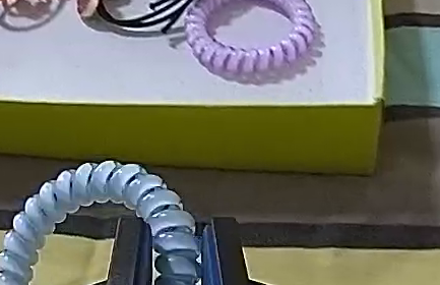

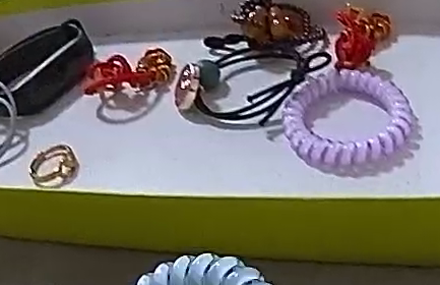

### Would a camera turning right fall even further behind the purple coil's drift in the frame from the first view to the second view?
No

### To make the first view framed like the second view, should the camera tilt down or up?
Up

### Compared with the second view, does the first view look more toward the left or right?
Right

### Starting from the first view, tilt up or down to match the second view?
Up

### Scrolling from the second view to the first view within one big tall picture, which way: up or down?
Down

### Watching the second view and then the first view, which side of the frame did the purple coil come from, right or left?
Right

